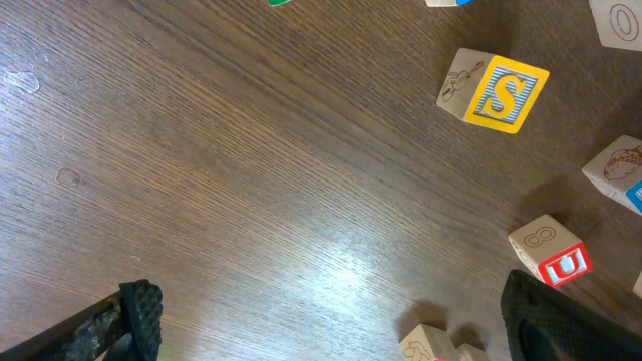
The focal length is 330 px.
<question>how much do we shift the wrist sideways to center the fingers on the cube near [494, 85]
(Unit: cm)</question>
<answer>From here, 7.7 centimetres right.</answer>
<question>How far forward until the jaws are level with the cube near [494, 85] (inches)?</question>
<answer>3.0 inches along the approach axis.</answer>
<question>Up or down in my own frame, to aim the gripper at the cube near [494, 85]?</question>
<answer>Shift up.</answer>
